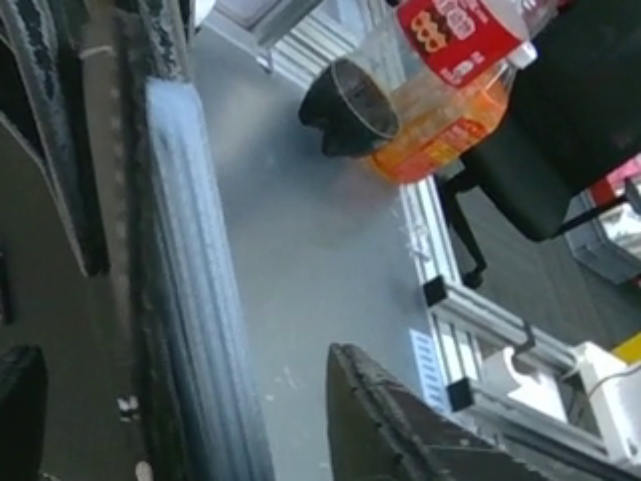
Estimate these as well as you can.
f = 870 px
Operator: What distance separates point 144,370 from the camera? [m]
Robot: 0.128 m
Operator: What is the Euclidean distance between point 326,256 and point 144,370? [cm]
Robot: 71.4 cm
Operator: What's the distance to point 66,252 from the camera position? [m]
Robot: 0.191 m
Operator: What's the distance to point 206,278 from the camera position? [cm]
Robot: 12.9 cm
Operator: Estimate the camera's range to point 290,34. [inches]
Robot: 40.8 in
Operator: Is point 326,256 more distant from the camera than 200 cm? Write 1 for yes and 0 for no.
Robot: 0
